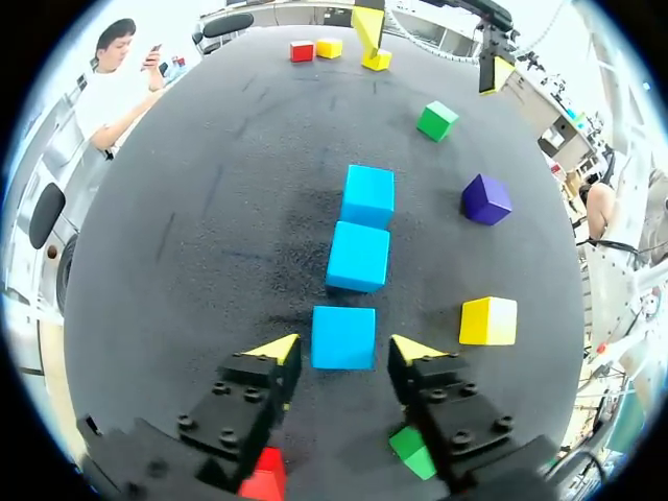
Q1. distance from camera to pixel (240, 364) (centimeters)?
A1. 7.1 centimeters or so.

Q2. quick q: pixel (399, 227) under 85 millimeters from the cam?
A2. no

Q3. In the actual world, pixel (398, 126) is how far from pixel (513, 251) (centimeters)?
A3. Around 16.9 centimeters.

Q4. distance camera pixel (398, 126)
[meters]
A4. Depth: 0.195 meters.

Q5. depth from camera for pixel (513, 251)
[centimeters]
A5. Approximately 16.6 centimeters.

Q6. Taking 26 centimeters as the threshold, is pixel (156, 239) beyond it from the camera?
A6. no

